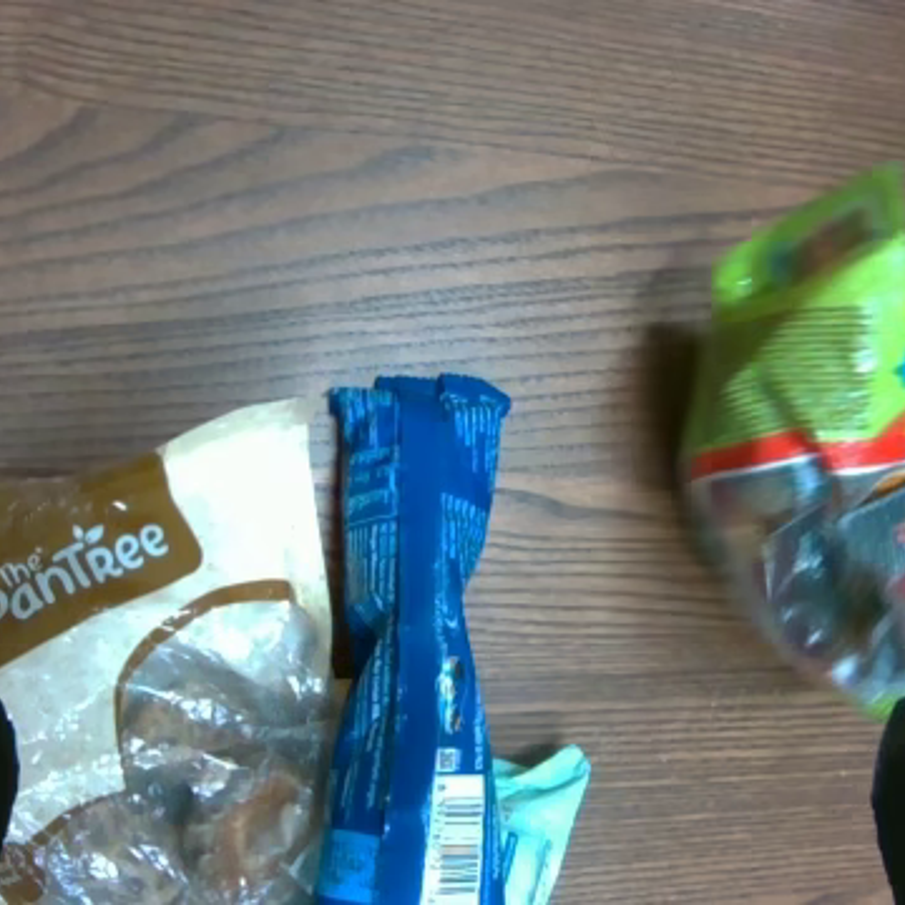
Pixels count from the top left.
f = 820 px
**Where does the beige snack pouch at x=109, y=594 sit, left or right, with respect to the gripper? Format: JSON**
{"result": "left"}

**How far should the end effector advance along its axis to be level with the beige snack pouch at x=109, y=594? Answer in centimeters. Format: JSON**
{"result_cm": 11.7}

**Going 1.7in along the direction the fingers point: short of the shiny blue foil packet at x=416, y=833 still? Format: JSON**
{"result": true}

